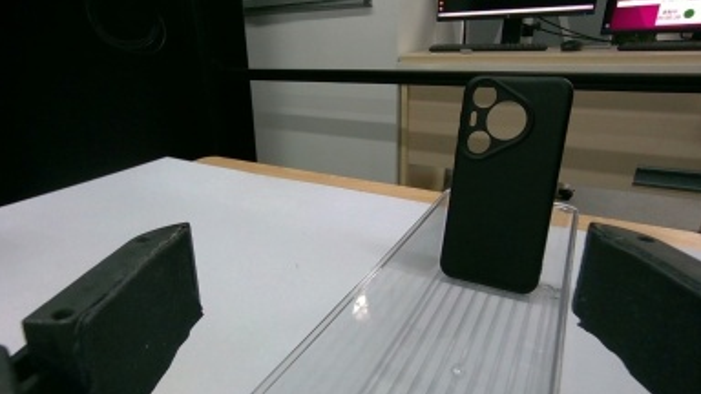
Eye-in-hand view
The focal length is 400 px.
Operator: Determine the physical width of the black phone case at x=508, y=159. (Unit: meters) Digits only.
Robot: 0.076
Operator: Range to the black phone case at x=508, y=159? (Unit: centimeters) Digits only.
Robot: 30.1
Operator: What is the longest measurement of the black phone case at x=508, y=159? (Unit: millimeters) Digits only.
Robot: 163
